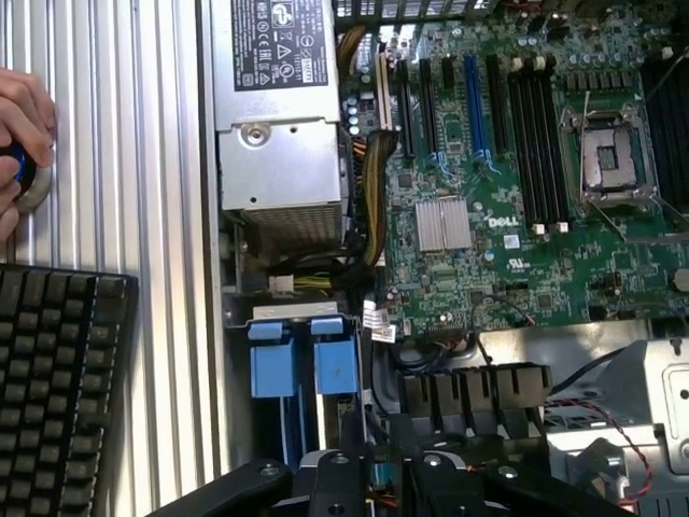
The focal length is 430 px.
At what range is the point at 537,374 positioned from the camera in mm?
279

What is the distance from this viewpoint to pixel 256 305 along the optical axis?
0.263 metres

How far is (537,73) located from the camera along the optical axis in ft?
1.228

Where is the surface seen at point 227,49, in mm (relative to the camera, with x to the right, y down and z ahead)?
(-62, -115, 225)

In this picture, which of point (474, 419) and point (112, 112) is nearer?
point (474, 419)

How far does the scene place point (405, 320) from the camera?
35.1cm

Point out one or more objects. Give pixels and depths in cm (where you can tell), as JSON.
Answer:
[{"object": "black keyboard", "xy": [60, 388], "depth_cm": 33.4}, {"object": "small blue wire connector", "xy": [378, 474]}]

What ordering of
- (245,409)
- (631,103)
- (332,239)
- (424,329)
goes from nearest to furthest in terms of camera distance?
(245,409) → (332,239) → (424,329) → (631,103)

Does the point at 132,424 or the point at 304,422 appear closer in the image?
the point at 304,422

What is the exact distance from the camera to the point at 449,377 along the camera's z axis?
0.280 m

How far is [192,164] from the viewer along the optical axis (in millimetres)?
395

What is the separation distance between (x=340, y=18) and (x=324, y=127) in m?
0.214

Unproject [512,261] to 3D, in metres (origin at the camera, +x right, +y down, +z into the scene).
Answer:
(0.145, -0.002, 0.361)

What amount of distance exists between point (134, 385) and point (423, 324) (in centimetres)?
25.8

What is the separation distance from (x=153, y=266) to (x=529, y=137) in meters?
0.354

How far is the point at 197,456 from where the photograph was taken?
368 mm

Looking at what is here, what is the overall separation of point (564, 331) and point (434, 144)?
0.199 metres

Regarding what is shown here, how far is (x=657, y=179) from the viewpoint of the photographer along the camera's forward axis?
369mm
